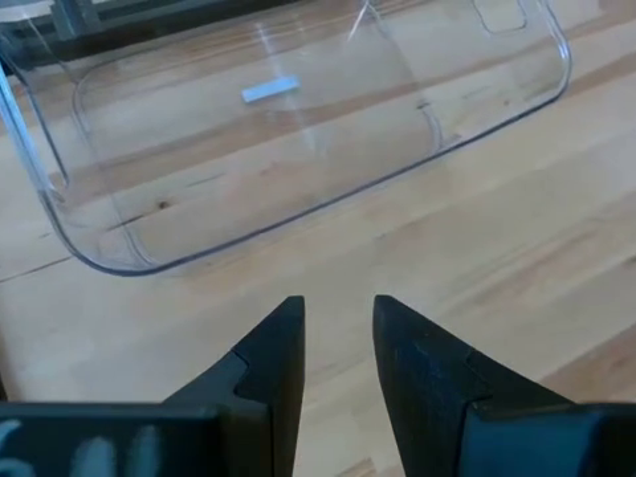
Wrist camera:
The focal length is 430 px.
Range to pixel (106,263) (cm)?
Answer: 25.5 centimeters
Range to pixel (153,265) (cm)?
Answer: 26.1 centimeters
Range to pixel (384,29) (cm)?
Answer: 33.0 centimeters
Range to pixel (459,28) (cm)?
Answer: 34.5 centimeters
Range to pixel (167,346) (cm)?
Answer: 25.3 centimeters
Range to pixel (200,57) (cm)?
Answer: 29.3 centimeters
